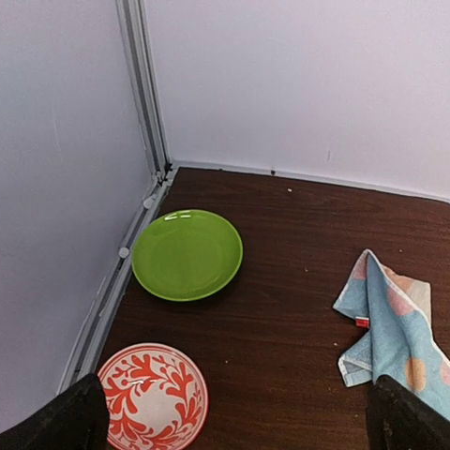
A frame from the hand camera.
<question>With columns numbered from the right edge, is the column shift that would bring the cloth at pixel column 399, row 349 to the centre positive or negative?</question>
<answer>positive</answer>
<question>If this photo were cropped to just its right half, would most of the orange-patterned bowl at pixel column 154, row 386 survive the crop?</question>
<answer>no</answer>
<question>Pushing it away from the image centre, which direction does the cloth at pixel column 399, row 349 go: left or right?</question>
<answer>right</answer>
